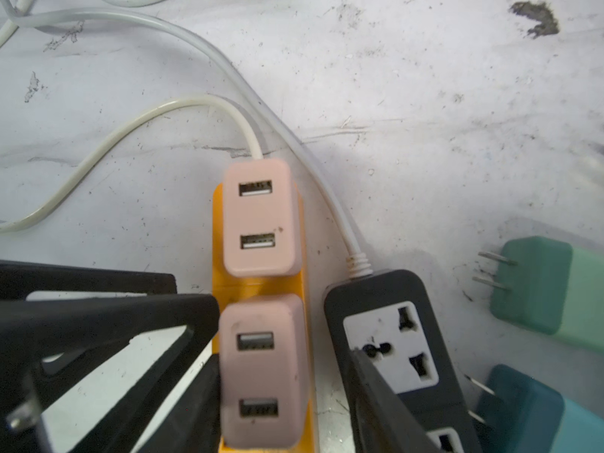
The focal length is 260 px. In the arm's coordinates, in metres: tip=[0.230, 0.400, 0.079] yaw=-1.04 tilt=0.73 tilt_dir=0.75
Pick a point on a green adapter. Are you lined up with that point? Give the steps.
Green adapter: at (569, 293)
Spot straight below the gripper: (281, 364)
Offset right in the image ≈ 0.123 m
Offset up in the image ≈ 0.024 m
Image right, in the arm's axes = (cos(yaw), sin(yaw)) = (cos(-1.04), sin(-1.04)) = (0.506, -0.862)
Image up, in the arm's axes = (-sin(yaw), cos(yaw)) = (0.862, 0.506)
Move = offset right × image right + offset up × image up = 0.123 × (0.506, -0.862) + 0.024 × (0.862, 0.506) = (0.083, -0.094) m
Goal = tip + move = (0.230, 0.400) + (0.083, -0.094) = (0.313, 0.306) m
Distance to move = √(0.083² + (-0.094)²) = 0.125 m
Lined up (within 0.02 m)? 0.125 ≥ 0.02, so no
